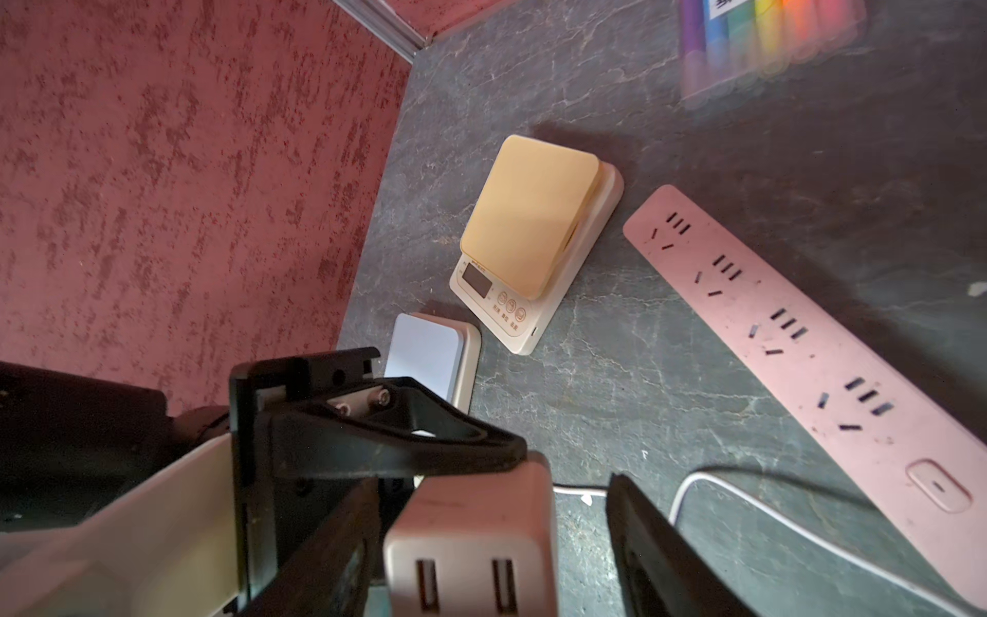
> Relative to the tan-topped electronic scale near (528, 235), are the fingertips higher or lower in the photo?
Lower
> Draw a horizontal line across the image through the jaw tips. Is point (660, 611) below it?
Yep
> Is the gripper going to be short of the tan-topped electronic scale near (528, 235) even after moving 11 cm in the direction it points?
Yep
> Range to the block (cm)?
7.8 cm
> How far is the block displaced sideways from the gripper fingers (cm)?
Left 0.4 cm
